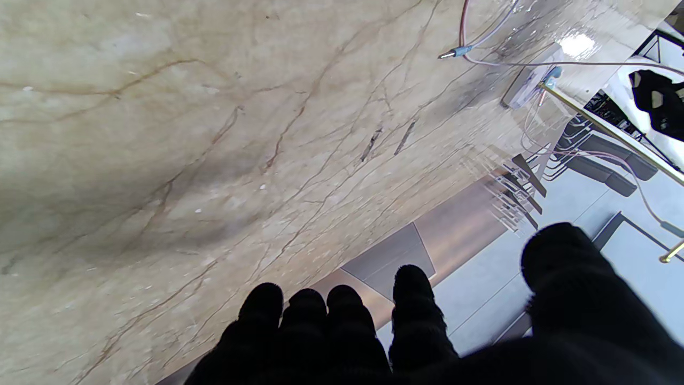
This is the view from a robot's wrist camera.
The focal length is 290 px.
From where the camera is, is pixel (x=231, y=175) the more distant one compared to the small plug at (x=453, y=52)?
Nope.
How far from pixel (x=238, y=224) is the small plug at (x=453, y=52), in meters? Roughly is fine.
approx 0.24 m
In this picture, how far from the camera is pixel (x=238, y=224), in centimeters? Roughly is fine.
25 cm or so.
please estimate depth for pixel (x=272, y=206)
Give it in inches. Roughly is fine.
The camera is 10 in from pixel (x=272, y=206).
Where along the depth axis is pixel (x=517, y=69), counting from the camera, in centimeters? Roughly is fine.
Looks like 36 cm.
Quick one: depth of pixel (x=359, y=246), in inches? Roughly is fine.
Maybe 21 in.
